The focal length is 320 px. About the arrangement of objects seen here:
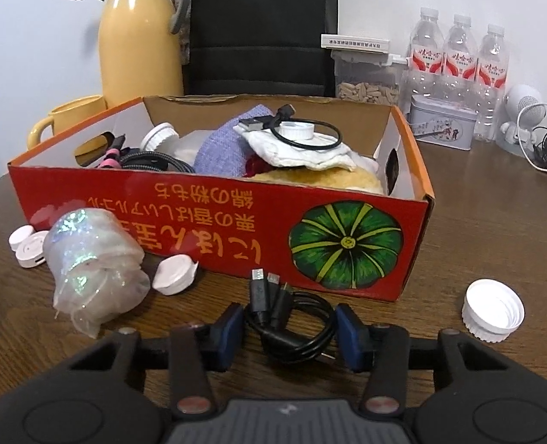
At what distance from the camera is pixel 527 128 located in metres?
0.429

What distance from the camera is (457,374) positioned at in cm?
6.0

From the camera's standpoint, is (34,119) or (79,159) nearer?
(79,159)

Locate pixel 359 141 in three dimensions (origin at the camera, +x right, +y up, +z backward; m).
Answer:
(0.099, 0.094, -0.353)

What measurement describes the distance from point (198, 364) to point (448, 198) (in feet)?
0.992

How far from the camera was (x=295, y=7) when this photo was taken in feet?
1.391

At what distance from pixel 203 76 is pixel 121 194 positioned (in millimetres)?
437

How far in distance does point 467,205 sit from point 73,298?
335 millimetres

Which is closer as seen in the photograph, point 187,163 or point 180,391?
point 180,391

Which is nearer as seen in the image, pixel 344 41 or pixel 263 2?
pixel 344 41

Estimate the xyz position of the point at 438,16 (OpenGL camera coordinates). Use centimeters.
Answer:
(27.7, 36.1, -41.6)

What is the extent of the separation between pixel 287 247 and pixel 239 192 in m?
0.040

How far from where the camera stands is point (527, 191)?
0.321 m

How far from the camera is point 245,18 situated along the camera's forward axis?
1.523 ft

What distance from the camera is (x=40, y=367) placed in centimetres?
13.3

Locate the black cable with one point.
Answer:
(289,323)

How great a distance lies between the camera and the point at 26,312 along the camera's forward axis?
6.53 inches

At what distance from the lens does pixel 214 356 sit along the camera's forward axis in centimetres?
8.9
